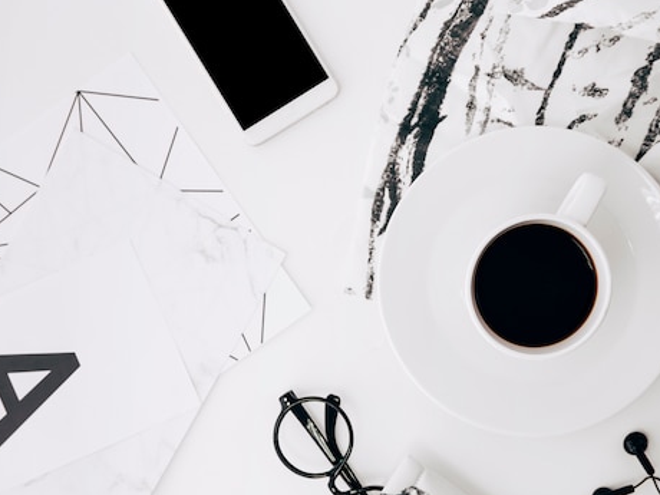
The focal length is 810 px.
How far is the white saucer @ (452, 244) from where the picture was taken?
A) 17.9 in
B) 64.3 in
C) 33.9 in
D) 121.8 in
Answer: A
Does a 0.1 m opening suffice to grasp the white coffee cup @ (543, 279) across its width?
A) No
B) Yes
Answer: B
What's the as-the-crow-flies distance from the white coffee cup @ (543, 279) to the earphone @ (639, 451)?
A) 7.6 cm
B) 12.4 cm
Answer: B
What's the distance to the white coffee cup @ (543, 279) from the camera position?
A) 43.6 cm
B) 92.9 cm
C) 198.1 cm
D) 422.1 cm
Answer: A
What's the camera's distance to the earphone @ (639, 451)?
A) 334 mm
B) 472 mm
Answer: B
